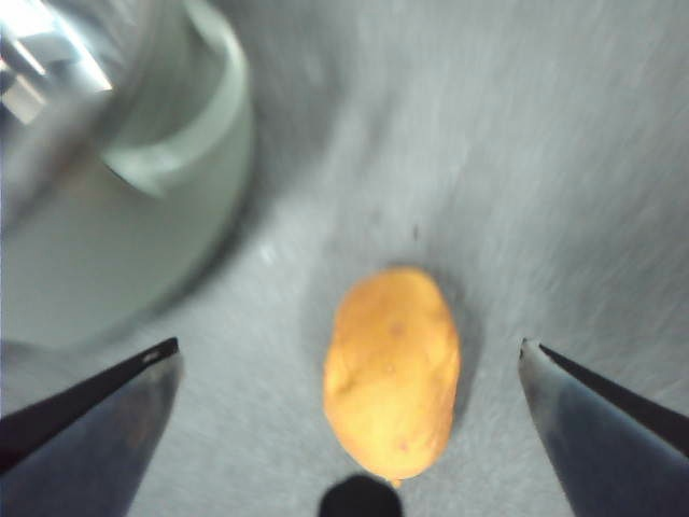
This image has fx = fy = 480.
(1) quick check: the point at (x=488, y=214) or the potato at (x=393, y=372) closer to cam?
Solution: The potato at (x=393, y=372) is the nearer one.
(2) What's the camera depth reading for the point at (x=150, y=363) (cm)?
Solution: I'd say 11.0 centimeters.
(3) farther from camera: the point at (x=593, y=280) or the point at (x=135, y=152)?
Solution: The point at (x=593, y=280) is further.
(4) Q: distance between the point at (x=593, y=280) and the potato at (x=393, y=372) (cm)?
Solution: It's about 12.9 centimeters.
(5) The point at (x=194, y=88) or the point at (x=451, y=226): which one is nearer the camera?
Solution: Closer: the point at (x=194, y=88)
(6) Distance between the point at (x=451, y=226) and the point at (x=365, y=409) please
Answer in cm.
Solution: About 12.2 centimeters, straight-line.
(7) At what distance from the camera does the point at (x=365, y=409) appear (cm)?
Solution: 20.1 centimeters from the camera.
